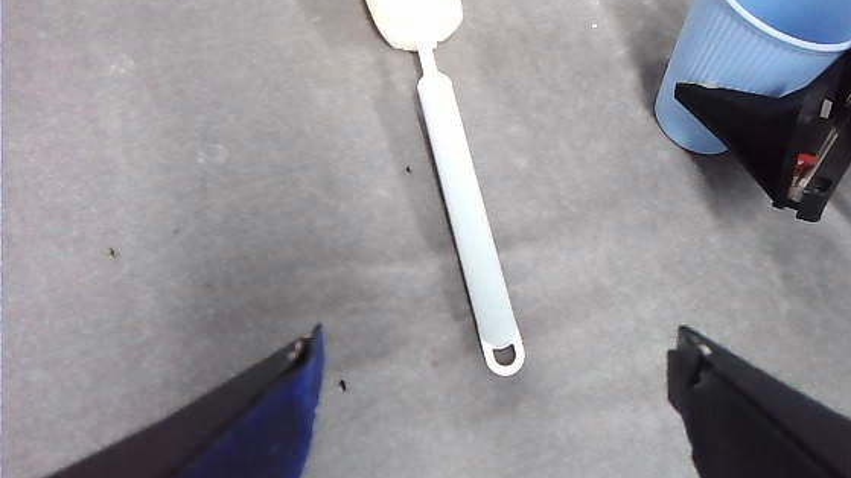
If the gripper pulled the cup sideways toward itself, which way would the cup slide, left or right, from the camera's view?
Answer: left
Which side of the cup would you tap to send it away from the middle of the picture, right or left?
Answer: left
